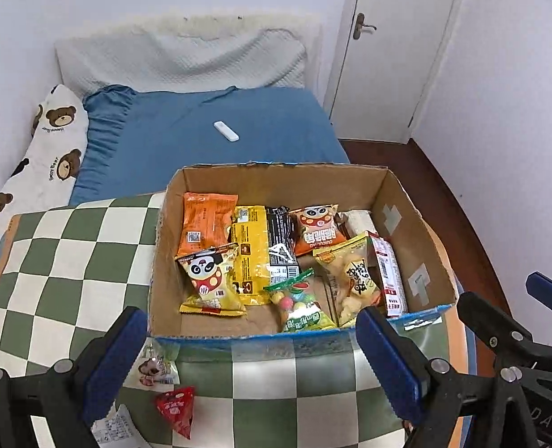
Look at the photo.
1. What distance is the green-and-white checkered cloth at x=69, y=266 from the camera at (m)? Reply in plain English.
About 0.338m.
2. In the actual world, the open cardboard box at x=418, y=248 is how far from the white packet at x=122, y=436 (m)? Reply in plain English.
Straight line: 0.457m.
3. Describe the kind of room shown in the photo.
It looks like a bedroom with a bed and a white door.
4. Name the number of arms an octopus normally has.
Eight arms
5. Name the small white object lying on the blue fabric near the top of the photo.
It looks like a white remote control.
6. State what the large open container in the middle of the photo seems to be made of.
It seems to be made of cardboard.
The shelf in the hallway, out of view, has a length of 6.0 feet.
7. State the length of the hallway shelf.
The hallway shelf is 6.0 feet long.
